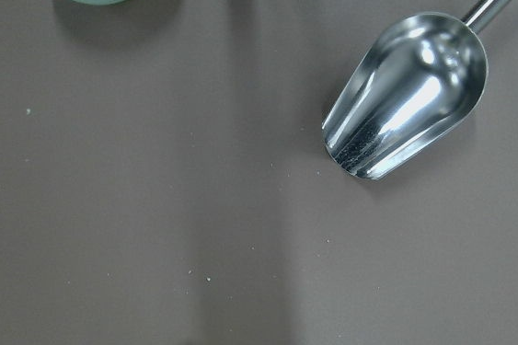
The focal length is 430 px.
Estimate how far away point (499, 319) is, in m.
0.373
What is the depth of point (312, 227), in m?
0.392
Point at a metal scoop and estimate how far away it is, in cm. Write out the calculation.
Position in the image: (419, 81)
Endpoints: (381, 34), (476, 102)
Apparent size = √((476 - 381)² + (102 - 34)²) = 117 px
True size ≈ 9.5 cm
Distance from the camera = focal length × true size / apparent size = 430 × 9.5 / 117 = 34.9 cm
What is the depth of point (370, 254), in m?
0.386
